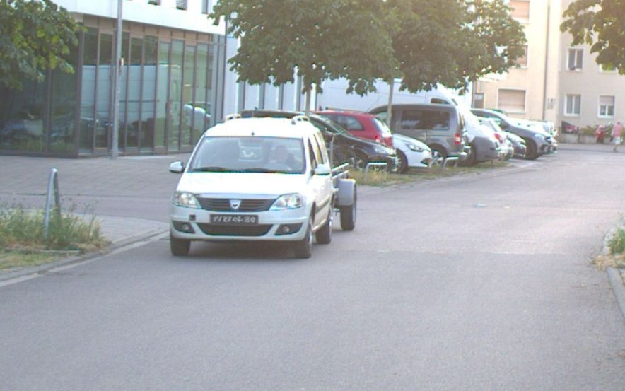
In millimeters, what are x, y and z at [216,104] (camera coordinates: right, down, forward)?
(-2653, -2491, 67094)

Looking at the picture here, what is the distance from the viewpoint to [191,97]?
73.5 m

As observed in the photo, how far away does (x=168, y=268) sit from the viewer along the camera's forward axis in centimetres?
2724

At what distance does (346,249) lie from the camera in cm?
3081

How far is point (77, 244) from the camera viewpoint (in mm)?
28720

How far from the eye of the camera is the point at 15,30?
93.9ft

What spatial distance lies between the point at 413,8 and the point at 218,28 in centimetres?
1157

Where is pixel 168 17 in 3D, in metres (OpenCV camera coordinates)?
(-3.59, -4.42, 60.43)

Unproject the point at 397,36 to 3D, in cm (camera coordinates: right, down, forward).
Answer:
(188, -351, 5364)

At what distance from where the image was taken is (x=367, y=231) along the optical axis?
35113 millimetres

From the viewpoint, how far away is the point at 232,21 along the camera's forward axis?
6693 cm

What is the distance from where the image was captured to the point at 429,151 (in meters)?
61.9

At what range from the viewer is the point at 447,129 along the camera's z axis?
66847mm

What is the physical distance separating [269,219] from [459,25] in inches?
1402
